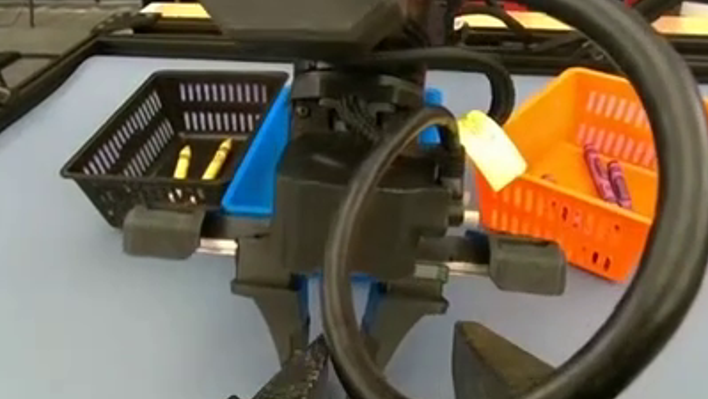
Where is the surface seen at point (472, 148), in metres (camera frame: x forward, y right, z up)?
(0.188, 0.038, 0.016)

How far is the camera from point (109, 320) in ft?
1.04

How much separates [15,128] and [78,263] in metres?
0.22

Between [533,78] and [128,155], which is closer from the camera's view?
[128,155]

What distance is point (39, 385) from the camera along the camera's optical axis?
0.921ft

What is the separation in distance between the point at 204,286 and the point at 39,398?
0.348ft

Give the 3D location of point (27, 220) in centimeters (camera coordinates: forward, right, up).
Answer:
(39.6, -23.2, -1.5)

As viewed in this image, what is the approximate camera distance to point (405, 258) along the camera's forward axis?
18.2 centimetres

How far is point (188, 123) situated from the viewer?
479mm

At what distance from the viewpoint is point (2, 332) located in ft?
1.02

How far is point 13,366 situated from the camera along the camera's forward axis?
29.2 centimetres

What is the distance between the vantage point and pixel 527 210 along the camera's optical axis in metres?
0.34

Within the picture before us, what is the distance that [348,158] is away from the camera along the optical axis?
7.55 inches

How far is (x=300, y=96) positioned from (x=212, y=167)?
224 millimetres

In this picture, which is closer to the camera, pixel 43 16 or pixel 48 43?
pixel 48 43

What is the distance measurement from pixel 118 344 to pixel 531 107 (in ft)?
0.97

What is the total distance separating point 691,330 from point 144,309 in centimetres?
29.9

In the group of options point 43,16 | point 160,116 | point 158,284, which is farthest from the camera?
point 43,16

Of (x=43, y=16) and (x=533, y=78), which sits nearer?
(x=533, y=78)

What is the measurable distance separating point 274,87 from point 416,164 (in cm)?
28.8

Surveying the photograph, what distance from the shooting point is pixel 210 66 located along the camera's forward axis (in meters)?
0.60

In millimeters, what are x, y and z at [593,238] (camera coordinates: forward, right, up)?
(319, 131, -22)

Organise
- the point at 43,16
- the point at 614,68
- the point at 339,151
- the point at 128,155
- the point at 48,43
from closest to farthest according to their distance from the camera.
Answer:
the point at 339,151 < the point at 128,155 < the point at 614,68 < the point at 48,43 < the point at 43,16
